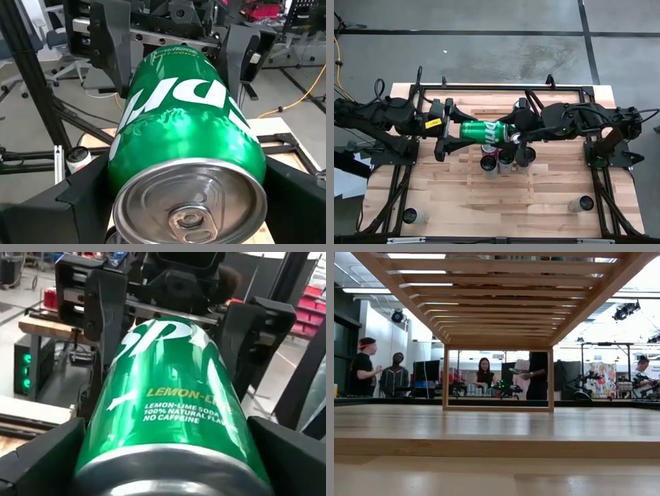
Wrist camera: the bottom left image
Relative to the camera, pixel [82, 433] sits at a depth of 3.9 in.
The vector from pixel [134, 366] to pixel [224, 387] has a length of 1.4 in.
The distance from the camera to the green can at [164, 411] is 3.1 in.
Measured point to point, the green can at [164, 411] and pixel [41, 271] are 248.2 in apart.
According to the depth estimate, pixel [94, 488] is 2.7 in from the camera.
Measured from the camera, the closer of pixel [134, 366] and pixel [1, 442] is pixel [134, 366].
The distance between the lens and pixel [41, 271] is 212.9 in.
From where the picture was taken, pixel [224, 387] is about 4.0 in away.
